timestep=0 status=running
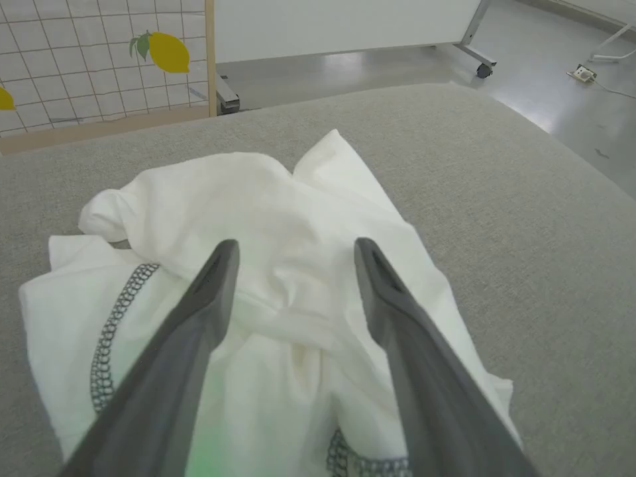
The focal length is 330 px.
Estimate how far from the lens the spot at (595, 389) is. Approximately 8.3 inches.
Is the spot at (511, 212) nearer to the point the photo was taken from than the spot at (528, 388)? Nope.
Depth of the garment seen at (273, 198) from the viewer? Approximately 5.8 inches.
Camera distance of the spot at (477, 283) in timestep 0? Approximately 9.2 inches.
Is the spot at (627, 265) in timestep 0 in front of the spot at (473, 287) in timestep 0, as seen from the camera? Nope.
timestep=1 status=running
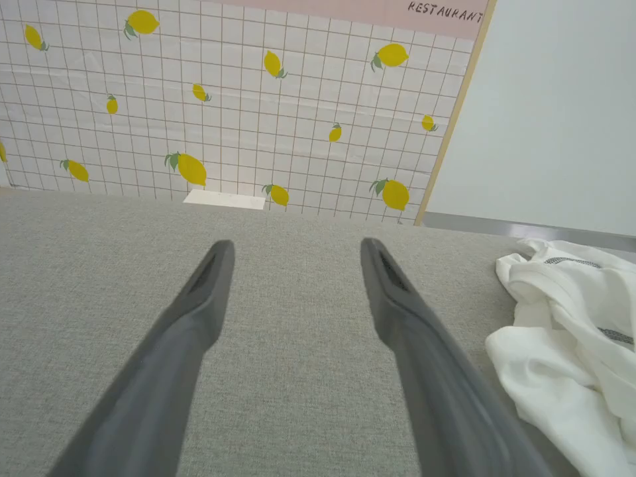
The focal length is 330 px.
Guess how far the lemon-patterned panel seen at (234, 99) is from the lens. Approximately 32.2 inches.
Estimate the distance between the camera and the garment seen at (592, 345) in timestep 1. Approximately 9.0 inches.
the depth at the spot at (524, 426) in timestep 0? Approximately 7.3 inches.
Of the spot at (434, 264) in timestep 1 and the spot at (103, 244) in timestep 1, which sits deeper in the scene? The spot at (434, 264) in timestep 1.
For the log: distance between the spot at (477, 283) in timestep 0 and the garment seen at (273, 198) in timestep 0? Approximately 6.4 inches.
